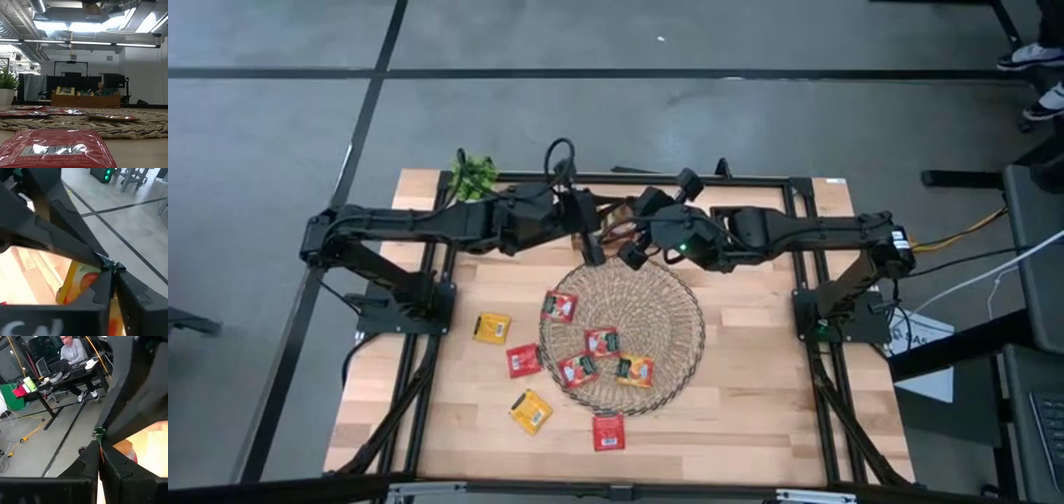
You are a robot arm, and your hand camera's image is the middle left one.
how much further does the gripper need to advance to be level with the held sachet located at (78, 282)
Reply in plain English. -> The forward distance from the fingertips along the tool axis to the held sachet located at (78, 282) is 1.2 centimeters.
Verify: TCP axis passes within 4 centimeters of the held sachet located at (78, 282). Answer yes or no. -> Yes.
